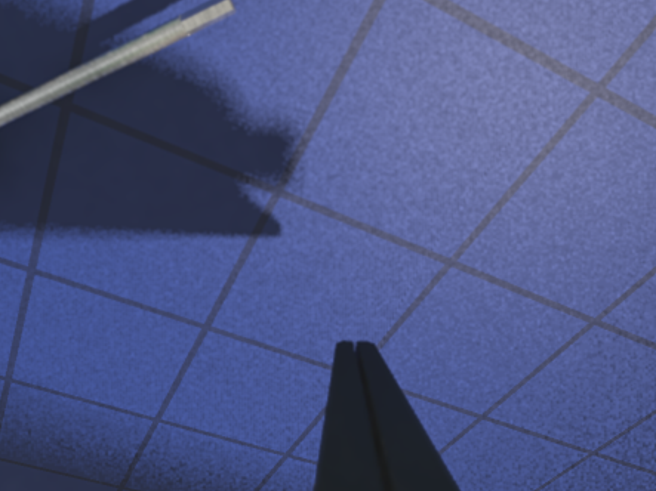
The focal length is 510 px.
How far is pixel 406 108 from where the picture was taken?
11.8cm

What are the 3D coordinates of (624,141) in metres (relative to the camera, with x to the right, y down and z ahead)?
(0.068, -0.024, 0.128)

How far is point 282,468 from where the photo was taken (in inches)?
7.95

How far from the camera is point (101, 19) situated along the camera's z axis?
0.333ft

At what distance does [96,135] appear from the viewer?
115 millimetres

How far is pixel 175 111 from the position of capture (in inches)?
4.48

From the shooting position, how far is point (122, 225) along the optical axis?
130 millimetres

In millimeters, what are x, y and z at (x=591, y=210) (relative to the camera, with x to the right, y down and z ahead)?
(67, -9, 139)

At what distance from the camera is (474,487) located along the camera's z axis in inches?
8.55

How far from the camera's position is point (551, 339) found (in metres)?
0.167

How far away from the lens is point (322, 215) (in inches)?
5.24
